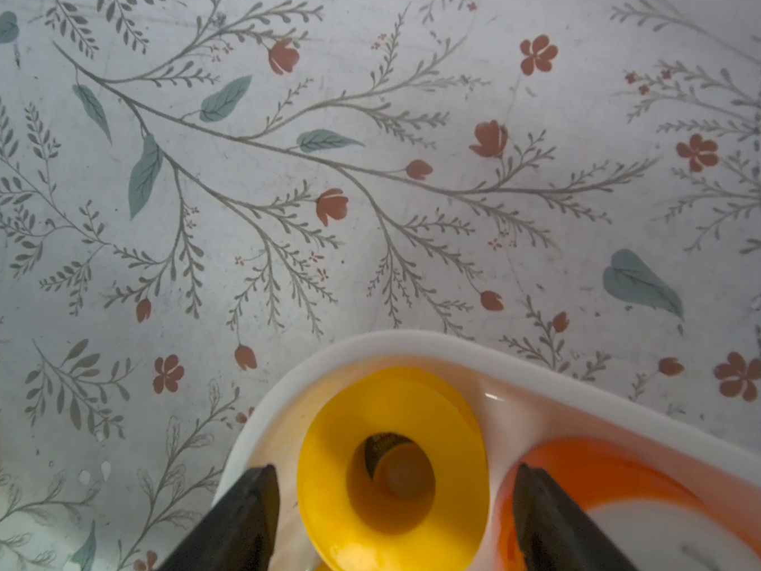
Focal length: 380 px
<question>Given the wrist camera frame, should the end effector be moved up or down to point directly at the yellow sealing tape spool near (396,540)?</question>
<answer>down</answer>
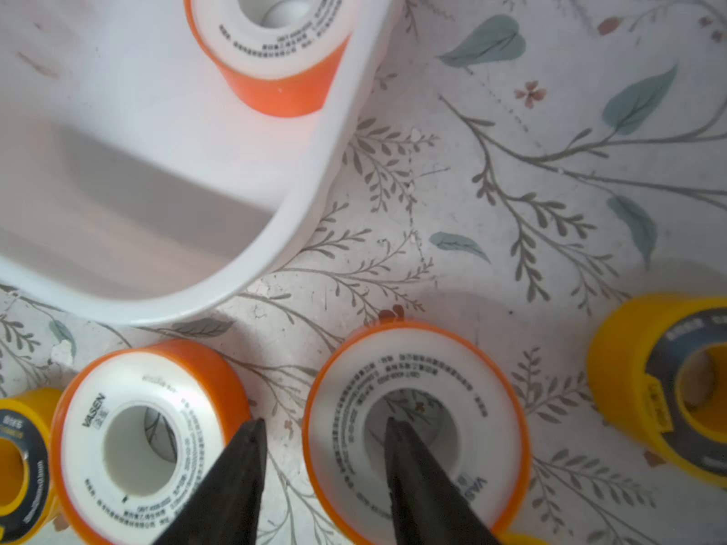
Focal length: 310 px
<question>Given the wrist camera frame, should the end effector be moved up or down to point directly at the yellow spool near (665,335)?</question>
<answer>up</answer>
